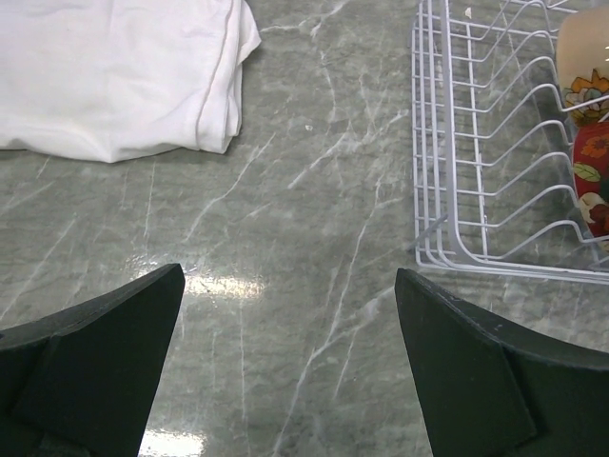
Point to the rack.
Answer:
(495, 268)

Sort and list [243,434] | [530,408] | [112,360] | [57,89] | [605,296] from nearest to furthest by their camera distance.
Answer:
[530,408] → [112,360] → [243,434] → [57,89] → [605,296]

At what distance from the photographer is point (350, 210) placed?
0.347 metres

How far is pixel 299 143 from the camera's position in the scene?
35.9 cm

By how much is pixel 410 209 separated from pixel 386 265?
6.0 centimetres

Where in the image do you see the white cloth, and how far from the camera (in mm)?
(114, 76), 319 mm

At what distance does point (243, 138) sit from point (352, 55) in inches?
6.05

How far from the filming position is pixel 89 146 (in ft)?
1.044

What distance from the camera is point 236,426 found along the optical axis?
0.940 ft

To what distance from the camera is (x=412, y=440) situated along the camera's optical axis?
0.300m

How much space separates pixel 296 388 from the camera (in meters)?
0.299

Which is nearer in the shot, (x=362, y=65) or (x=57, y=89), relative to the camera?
(x=57, y=89)

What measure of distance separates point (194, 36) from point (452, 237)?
0.282 m

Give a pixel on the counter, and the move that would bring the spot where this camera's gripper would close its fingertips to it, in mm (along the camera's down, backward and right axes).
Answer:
(285,171), offset (-73, -199, -10)

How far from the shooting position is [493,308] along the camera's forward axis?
0.339 metres

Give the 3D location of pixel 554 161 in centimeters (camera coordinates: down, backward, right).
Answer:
(-7.4, -39.2, 26.7)

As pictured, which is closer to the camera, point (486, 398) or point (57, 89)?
point (486, 398)

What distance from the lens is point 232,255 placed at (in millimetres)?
321

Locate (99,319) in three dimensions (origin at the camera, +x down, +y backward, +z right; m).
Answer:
(0.021, -0.090, -0.049)

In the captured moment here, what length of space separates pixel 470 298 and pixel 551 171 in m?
0.172
